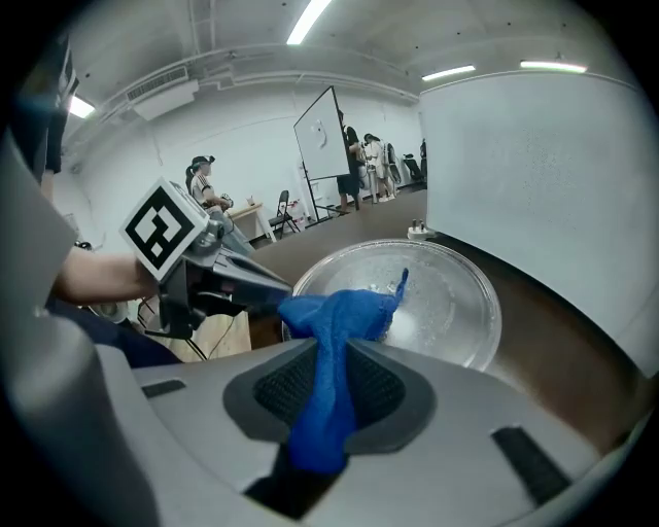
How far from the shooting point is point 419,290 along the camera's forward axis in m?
0.17

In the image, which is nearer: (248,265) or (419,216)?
(248,265)

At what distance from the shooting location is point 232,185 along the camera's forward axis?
236.5 cm

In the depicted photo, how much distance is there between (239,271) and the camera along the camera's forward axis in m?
0.15

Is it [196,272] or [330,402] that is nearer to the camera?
[330,402]

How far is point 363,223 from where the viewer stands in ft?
1.35

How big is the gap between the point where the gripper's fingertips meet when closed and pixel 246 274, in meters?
0.11

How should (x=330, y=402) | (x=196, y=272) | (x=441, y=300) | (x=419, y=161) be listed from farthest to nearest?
(x=419, y=161), (x=441, y=300), (x=196, y=272), (x=330, y=402)

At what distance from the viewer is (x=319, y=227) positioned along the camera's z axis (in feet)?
1.50

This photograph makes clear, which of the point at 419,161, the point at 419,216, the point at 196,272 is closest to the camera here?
the point at 196,272

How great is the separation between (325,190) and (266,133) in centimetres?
162.9

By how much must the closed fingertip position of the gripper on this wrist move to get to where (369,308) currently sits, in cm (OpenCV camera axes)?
(3.7, -1.6, 1.6)

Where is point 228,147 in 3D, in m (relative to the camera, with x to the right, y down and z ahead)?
(-1.838, -2.032, 2.078)

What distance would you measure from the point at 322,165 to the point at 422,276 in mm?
2028

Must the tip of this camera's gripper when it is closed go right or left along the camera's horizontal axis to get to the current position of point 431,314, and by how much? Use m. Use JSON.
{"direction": "right", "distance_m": 0.112}

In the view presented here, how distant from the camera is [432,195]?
0.772ft

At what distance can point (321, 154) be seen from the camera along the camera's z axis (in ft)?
5.52

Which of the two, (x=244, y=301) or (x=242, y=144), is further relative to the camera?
(x=242, y=144)

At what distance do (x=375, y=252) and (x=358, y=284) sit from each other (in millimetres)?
78

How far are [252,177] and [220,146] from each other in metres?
0.84

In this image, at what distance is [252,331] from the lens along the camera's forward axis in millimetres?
183

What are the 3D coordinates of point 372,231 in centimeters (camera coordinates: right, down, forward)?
(9.6, -7.5, 36.2)

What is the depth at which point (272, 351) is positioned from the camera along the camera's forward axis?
0.255 feet

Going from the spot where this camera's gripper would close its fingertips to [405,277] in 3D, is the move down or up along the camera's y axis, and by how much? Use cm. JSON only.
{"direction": "up", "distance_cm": 3.3}

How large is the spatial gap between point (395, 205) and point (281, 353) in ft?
1.81

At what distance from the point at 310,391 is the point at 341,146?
1.74m

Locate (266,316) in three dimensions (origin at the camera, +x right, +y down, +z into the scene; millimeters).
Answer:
(-92, 76, 202)
